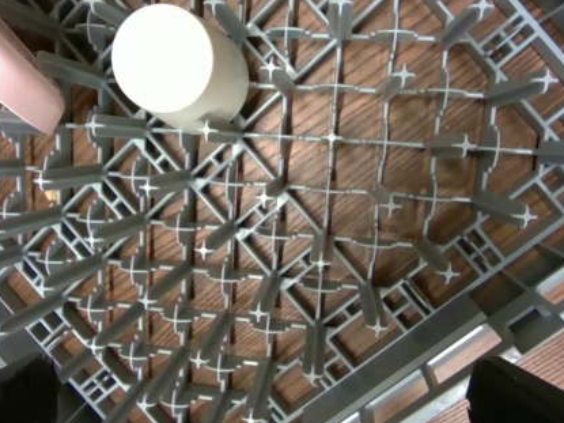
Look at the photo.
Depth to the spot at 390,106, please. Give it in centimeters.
roughly 33.1 centimeters

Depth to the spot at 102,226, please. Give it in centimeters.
roughly 31.0 centimeters

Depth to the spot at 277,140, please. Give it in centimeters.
roughly 34.3 centimeters

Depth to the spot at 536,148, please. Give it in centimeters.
roughly 31.4 centimeters

